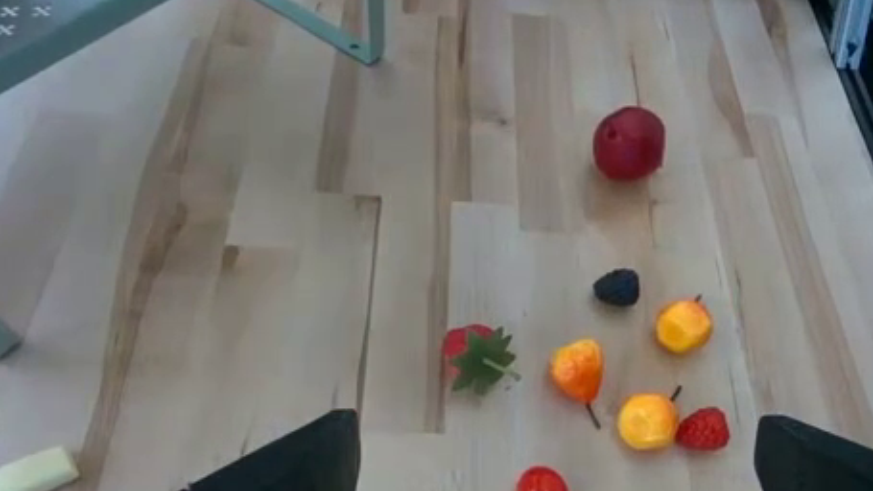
Input: Is the red apple seen at (628, 139) less broad than 2 cm? Reply YES or NO.
Output: NO
Input: In the photo, compared with the red apple seen at (628, 139), is the strawberry seen at (701, 436) down or up?
Output: down
Input: Picture-wise, does getting the red apple seen at (628, 139) to the dark berry seen at (616, 288) require moving it down or up?
Output: down
